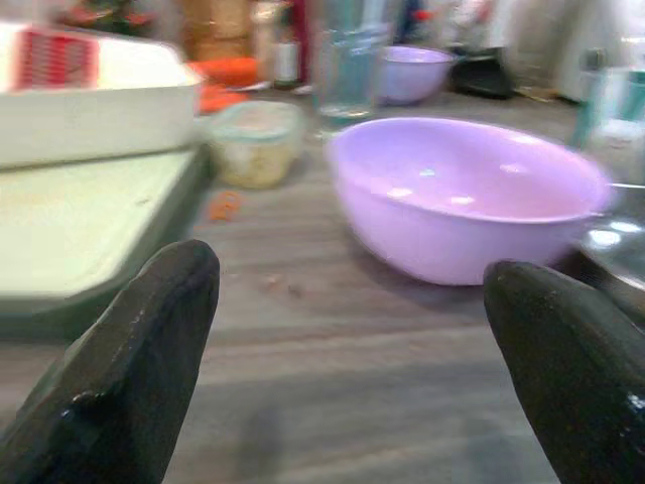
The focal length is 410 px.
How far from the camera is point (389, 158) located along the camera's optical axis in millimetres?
259

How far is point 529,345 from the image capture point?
8.1cm

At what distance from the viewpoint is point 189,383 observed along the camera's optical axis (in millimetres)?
81

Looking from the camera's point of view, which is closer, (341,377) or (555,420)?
(555,420)

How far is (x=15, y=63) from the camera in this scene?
0.924ft

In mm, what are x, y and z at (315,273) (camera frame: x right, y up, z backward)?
(-6, -18, -228)

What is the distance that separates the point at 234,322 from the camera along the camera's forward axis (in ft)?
0.636

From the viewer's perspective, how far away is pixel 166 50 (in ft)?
1.115

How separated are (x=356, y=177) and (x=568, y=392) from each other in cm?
13.7

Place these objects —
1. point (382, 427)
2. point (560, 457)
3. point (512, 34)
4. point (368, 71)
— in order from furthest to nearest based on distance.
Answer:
point (512, 34), point (368, 71), point (382, 427), point (560, 457)

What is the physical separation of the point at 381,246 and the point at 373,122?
9.2 cm

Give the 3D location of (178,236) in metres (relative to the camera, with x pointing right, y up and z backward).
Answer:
(-0.088, 0.002, -0.246)

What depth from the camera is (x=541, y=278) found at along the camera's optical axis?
3.23 inches

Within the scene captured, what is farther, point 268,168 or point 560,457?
point 268,168

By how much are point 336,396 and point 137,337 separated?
11.6 cm

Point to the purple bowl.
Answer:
[470, 196]

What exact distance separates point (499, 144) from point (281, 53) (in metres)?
0.405

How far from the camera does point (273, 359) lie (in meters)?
0.176
